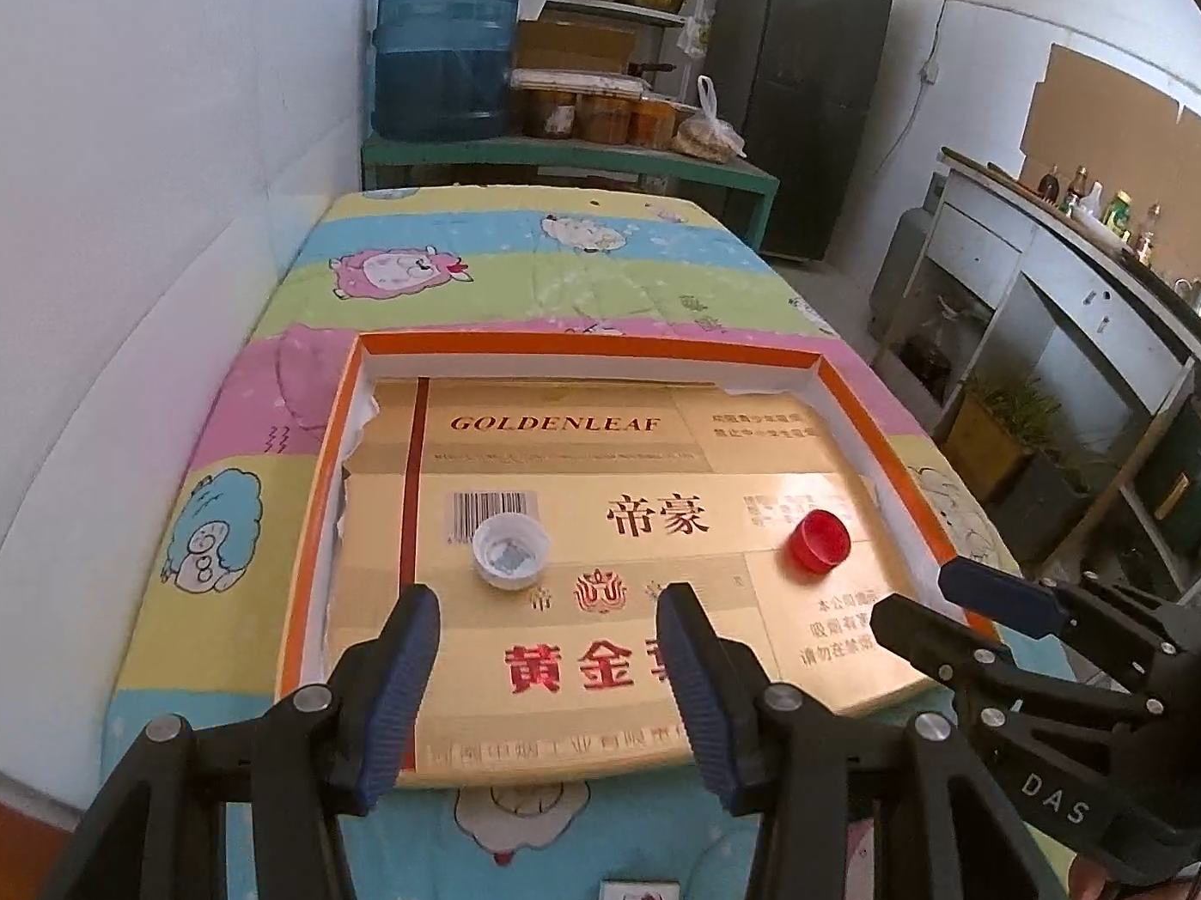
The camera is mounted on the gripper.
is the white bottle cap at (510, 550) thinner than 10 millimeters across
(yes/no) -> No
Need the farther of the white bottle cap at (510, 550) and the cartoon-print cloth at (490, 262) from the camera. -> cartoon-print cloth
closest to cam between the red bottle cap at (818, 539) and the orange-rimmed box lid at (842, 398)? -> red bottle cap
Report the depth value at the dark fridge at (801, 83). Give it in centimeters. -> 144.1
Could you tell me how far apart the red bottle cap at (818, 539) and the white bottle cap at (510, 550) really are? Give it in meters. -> 0.148
